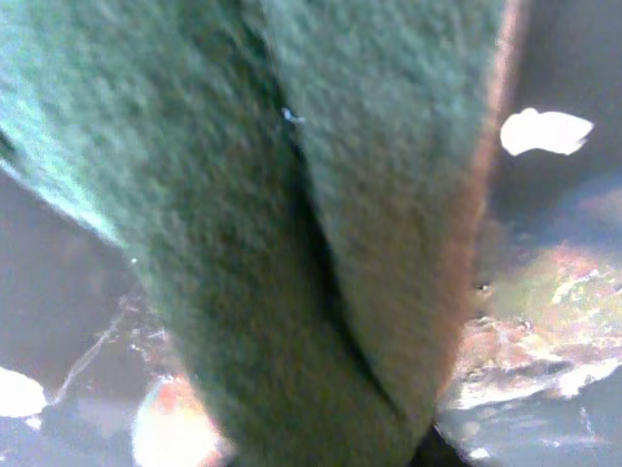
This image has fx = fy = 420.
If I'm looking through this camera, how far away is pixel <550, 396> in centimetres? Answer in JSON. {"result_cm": 9.4}
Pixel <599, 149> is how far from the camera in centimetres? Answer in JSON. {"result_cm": 6.2}
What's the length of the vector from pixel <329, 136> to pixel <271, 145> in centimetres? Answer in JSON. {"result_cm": 0.9}
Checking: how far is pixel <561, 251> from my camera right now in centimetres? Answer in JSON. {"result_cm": 7.2}
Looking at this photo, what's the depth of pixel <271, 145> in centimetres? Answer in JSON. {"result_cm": 6.2}
